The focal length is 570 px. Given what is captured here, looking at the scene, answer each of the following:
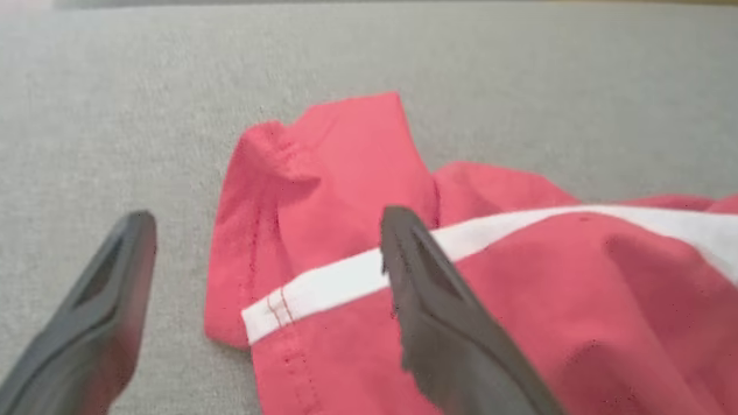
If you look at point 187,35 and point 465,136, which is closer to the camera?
point 465,136

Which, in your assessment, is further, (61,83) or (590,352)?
(61,83)

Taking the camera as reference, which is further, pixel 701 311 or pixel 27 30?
pixel 27 30

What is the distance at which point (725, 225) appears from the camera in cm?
17.1

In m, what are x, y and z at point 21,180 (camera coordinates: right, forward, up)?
(-0.158, 0.237, 0.012)

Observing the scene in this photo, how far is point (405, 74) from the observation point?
35.3cm

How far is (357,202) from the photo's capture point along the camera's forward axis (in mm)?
206

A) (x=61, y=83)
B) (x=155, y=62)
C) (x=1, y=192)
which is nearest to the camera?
(x=1, y=192)

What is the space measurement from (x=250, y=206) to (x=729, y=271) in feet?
0.476

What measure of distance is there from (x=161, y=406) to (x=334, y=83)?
210 mm

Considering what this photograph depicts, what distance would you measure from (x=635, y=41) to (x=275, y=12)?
26.1cm

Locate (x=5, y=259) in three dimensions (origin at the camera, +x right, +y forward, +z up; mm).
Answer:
(-144, 206, -21)

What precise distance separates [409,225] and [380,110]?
0.157 metres

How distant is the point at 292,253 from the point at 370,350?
4.3 cm

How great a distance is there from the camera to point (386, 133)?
0.237 metres

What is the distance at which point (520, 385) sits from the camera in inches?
2.94

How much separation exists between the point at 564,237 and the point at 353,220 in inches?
2.78

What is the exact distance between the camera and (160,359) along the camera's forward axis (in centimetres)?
19.3

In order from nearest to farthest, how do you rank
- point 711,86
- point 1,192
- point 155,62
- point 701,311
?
1. point 701,311
2. point 1,192
3. point 155,62
4. point 711,86

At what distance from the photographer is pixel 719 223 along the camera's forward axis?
172 millimetres

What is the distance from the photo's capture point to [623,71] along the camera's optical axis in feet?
1.298

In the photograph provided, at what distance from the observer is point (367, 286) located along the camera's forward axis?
0.606 feet

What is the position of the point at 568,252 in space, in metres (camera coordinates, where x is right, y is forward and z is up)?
(0.048, 0.151, -0.011)
